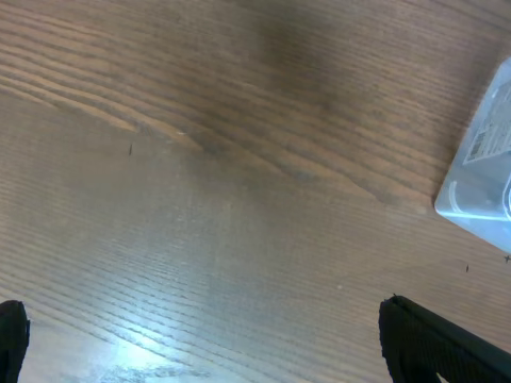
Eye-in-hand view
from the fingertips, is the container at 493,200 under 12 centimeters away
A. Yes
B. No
B
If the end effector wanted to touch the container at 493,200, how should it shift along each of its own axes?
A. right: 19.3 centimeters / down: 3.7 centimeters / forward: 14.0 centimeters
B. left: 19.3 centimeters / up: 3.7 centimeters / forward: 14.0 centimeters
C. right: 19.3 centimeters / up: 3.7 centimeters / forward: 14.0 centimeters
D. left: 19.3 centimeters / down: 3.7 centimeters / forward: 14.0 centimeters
A
